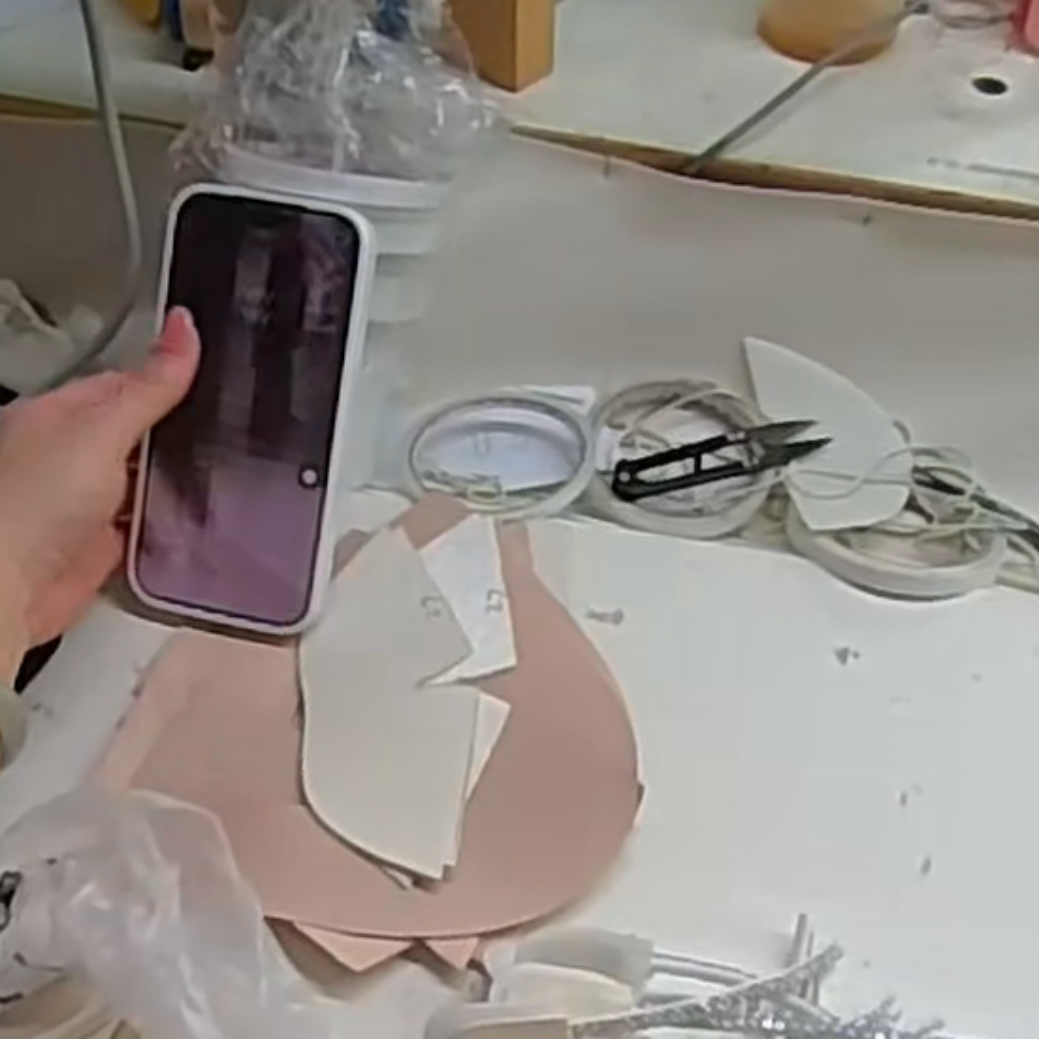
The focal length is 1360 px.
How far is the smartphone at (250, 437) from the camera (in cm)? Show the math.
Edge pixels: (276, 195), (216, 625)
Physical size across the view: about 16.8 cm
Apparent size = sqrt((276 - 216)^2 + (625 - 195)^2) = 434 px
Distance = focal length * physical size / apparent size = 1360 * 16.8 / 434 = 52.6 cm
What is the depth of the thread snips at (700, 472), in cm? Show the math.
Edge pixels: (609, 488), (829, 437)
Physical size across the view: about 10.2 cm
Apparent size = sqrt((829 - 609)^2 + (488 - 437)^2) = 226 px
Distance = focal length * physical size / apparent size = 1360 * 10.2 / 226 = 61.4 cm
